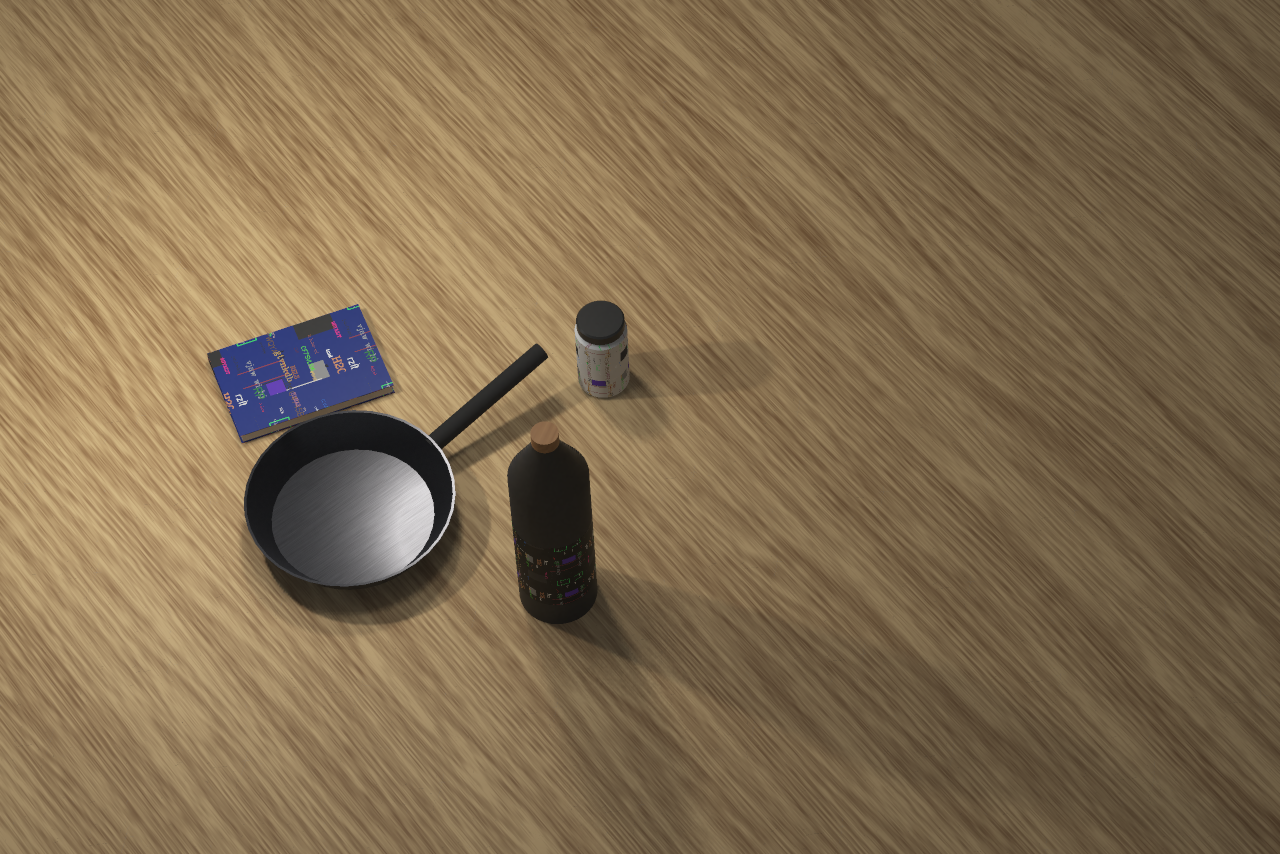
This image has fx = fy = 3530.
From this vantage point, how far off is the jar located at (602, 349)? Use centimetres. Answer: 403 cm
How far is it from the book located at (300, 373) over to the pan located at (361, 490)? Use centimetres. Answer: 18 cm
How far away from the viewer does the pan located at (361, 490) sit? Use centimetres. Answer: 405 cm
